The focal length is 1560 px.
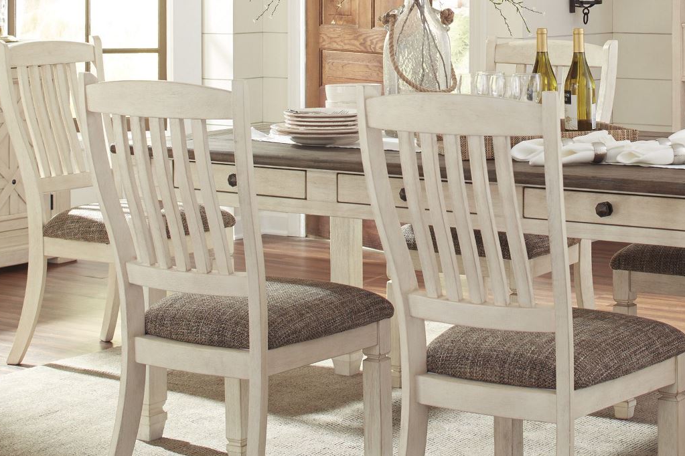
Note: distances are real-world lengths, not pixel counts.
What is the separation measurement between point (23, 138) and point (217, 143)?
0.99 m

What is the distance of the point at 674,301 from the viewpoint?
5.60 meters

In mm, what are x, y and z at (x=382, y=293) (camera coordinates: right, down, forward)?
(149, 239, 5762)

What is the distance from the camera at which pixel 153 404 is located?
407cm

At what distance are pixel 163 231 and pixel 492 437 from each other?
1140 mm

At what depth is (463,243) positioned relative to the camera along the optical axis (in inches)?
117

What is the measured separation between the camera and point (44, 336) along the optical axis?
206 inches

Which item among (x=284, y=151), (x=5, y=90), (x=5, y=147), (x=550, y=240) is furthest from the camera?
(x=5, y=147)

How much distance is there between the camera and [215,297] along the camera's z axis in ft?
11.5

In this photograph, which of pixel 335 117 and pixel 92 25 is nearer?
pixel 335 117

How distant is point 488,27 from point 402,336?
3.43 m

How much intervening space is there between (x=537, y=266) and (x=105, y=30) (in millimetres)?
3294

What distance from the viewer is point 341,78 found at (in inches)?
274

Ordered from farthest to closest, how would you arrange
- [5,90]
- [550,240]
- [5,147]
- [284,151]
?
[5,147], [5,90], [284,151], [550,240]

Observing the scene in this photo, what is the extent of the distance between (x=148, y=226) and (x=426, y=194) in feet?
2.00

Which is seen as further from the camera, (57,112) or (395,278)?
(57,112)

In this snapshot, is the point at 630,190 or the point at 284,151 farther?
the point at 284,151

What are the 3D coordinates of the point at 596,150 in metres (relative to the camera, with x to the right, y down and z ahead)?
(0.56, -0.17, 3.43)

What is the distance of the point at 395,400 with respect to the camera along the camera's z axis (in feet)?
14.4

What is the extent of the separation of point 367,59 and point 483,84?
3.12 m

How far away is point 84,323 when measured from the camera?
5.43m

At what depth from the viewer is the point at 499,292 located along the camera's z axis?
300cm

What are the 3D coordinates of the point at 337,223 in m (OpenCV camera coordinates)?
(-0.01, -0.01, 4.55)
